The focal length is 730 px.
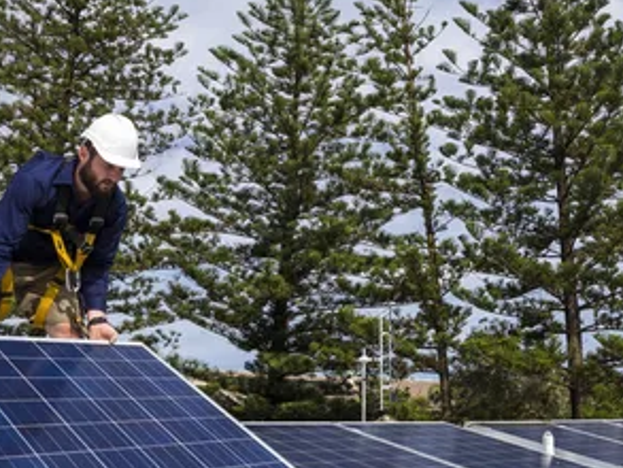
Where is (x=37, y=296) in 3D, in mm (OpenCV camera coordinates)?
(-1884, 432, 4962)

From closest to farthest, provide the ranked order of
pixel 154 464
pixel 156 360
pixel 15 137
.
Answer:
pixel 154 464 → pixel 156 360 → pixel 15 137

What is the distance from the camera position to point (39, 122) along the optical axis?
63.4 ft

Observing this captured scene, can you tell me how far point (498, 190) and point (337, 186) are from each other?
185 inches

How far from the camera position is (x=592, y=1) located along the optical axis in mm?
20216

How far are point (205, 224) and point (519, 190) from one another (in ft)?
29.1

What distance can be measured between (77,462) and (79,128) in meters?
17.9

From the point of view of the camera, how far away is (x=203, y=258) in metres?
21.1

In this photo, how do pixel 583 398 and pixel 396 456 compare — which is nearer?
pixel 396 456

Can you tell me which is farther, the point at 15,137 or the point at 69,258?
the point at 15,137

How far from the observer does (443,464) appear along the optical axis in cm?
506

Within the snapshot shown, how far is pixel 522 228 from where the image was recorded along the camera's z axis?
20.3m

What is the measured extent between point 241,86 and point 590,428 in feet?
52.7

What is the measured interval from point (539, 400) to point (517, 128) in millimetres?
8409

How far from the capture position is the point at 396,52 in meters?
22.2

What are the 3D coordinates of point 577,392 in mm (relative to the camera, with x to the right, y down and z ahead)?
(6918, 4140, 19131)

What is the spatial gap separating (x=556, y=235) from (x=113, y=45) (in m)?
13.4

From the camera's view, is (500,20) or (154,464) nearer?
(154,464)

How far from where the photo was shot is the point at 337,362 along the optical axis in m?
20.6

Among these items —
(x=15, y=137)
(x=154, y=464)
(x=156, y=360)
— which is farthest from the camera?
(x=15, y=137)

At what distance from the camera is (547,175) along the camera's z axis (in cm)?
1998

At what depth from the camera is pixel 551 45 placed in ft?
67.5

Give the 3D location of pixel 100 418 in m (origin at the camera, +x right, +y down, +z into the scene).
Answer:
(-1.01, 0.88, 3.45)
